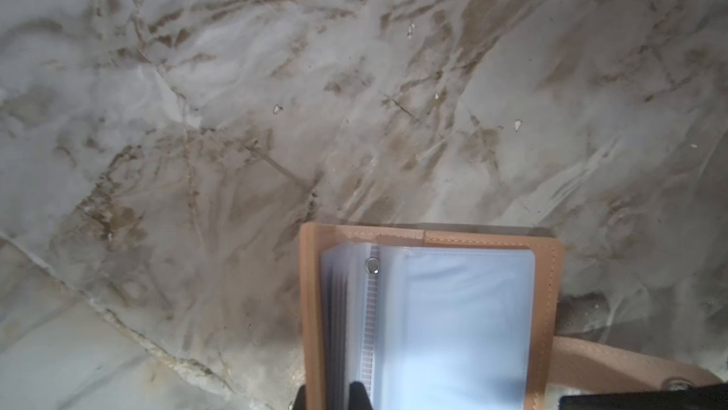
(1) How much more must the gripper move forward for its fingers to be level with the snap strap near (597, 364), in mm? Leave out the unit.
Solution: 24
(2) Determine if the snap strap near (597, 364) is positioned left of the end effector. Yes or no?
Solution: no
